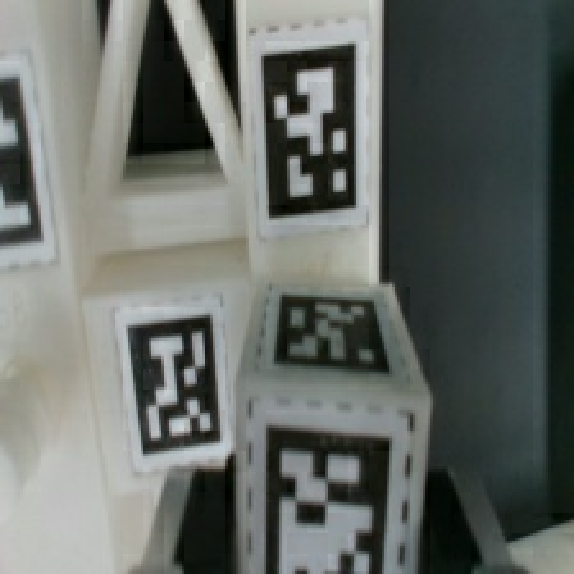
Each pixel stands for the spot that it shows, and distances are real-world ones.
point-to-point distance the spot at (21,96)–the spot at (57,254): 20 millimetres
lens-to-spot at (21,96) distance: 85 millimetres
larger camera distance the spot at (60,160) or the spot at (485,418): the spot at (485,418)
